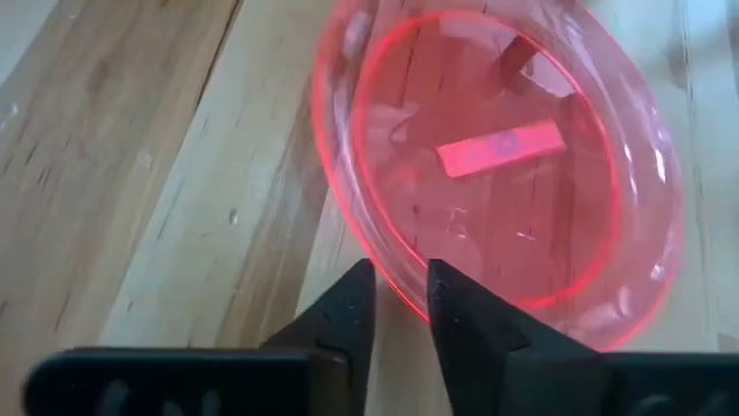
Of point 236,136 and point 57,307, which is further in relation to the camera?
point 236,136

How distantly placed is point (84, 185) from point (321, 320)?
3.00 inches

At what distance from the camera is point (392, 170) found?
128mm

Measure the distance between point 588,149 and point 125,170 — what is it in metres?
0.176

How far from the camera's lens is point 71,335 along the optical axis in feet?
0.288

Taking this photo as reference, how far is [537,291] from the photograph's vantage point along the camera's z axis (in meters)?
0.137

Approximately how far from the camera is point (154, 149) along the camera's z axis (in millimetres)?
104

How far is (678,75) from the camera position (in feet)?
0.689

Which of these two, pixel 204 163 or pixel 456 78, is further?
pixel 456 78

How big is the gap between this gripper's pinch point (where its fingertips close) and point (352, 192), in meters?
0.032

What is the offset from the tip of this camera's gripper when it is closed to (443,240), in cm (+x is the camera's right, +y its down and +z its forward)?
(1.5, -0.9, 1.9)

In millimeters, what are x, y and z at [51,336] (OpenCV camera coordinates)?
(-75, 29, 86)

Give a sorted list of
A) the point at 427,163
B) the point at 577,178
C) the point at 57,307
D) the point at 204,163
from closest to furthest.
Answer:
the point at 57,307 < the point at 204,163 < the point at 427,163 < the point at 577,178

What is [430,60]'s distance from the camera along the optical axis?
0.146 m

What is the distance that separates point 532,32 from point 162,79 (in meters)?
0.155

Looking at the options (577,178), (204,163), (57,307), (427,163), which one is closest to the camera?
(57,307)

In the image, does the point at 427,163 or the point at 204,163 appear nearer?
the point at 204,163

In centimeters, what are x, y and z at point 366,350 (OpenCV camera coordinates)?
(-0.1, 2.7, 7.3)

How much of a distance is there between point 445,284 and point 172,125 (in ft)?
0.289

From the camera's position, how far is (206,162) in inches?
4.26

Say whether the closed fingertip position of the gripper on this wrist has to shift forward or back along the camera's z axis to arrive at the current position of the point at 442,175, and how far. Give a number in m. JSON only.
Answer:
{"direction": "forward", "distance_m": 0.025}

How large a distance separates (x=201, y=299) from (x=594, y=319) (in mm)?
139

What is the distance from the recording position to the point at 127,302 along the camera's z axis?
93 mm

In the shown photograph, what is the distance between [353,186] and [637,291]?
12.9 centimetres

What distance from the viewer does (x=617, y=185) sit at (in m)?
0.166

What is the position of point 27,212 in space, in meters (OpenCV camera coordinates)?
(-0.085, 0.000, 0.091)

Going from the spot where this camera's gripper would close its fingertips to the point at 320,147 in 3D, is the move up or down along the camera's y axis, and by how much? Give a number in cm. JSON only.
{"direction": "up", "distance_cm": 4.0}
